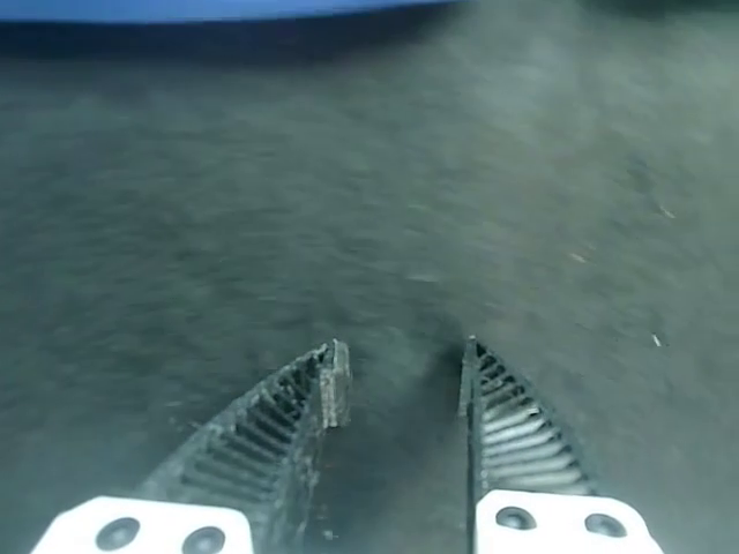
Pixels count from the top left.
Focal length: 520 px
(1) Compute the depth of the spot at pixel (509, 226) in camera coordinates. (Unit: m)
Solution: 0.135 meters.
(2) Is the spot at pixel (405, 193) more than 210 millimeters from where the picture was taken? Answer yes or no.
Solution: No.
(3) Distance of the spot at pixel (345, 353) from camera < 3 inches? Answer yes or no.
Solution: No.
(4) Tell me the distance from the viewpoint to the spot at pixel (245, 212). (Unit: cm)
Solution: 12.4 centimeters.
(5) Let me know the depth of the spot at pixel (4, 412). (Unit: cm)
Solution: 11.8 centimeters.
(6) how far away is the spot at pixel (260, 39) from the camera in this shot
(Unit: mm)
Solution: 124 millimeters.
